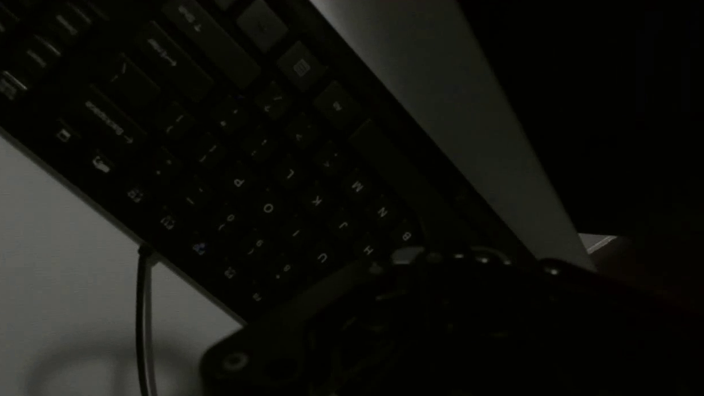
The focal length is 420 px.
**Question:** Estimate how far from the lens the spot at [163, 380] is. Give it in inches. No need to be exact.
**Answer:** About 10 in.

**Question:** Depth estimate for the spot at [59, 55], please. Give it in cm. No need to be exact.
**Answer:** I'd estimate 18 cm.

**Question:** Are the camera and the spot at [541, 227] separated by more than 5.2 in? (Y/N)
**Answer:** Y

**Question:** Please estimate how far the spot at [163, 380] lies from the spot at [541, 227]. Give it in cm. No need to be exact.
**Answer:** roughly 24 cm

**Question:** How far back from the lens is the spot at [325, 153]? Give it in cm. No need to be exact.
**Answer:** Close to 20 cm.

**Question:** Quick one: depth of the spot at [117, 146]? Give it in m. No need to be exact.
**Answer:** Maybe 0.19 m.

